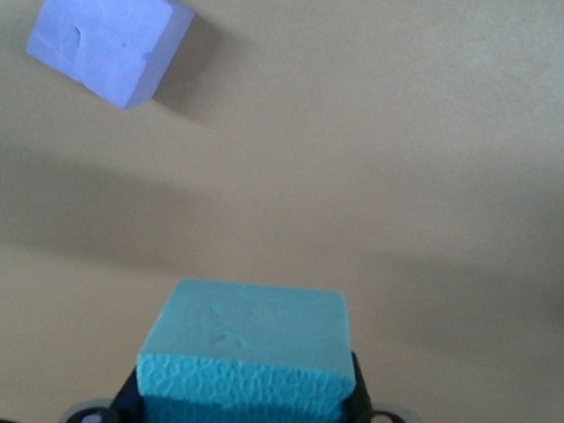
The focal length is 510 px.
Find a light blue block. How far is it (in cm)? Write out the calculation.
Pixel: (246, 378)
Edge pixels: (141, 392), (343, 400)
Span in the image = √((343 - 141)² + (400 - 392)²) = 202 px
Real span ≈ 5.2 cm
Distance from the camera = focal length · real span / span in the image = 510 · 5.2 / 202 = 13.1 cm
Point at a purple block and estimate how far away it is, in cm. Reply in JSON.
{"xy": [108, 30], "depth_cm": 25.3}
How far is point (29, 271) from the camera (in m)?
0.356
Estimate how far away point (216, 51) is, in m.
0.311
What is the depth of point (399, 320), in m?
0.364
